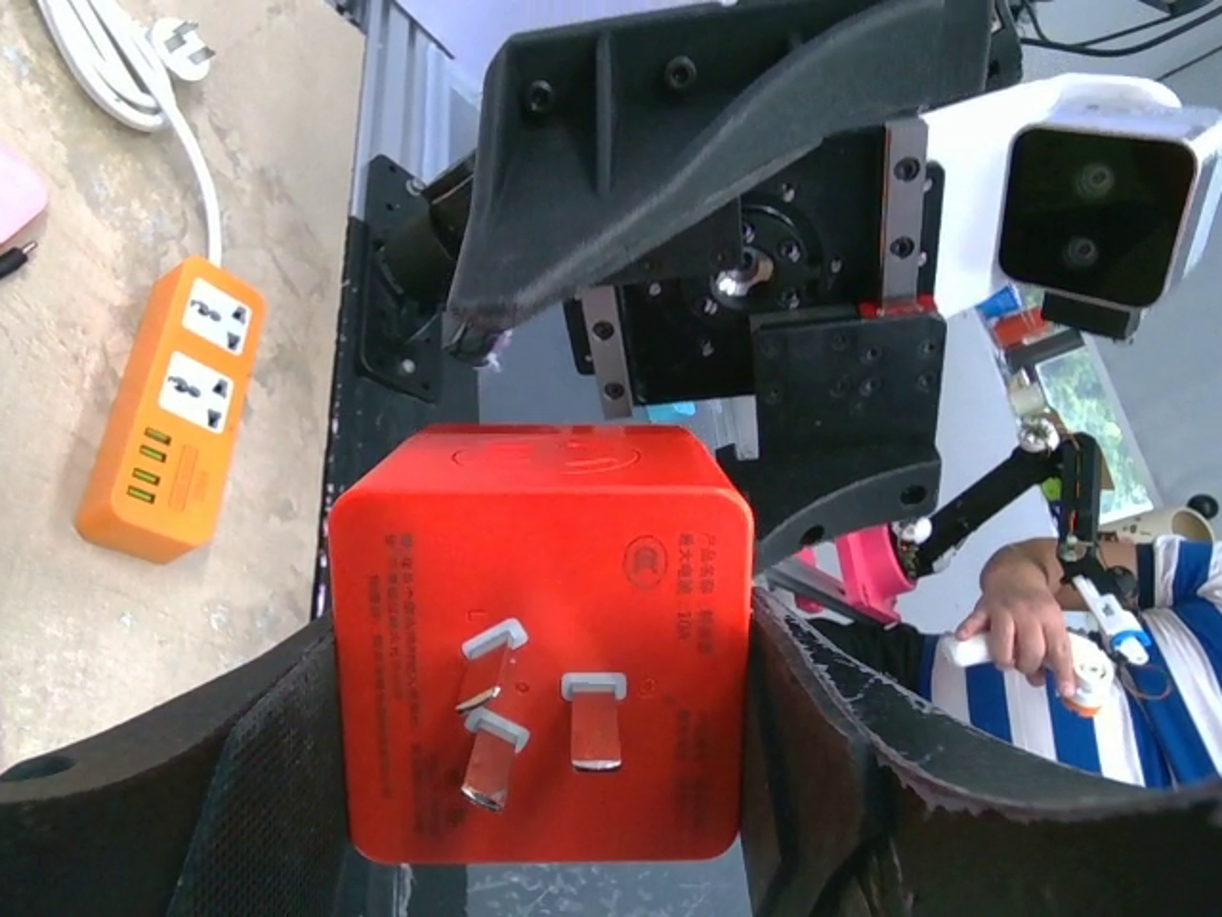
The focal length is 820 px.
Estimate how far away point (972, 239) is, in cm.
21.2
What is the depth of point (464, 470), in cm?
12.4
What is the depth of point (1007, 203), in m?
0.21
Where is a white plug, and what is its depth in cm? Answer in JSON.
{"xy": [176, 42], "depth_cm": 47.7}
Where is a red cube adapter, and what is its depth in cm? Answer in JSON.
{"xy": [543, 549], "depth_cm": 11.4}
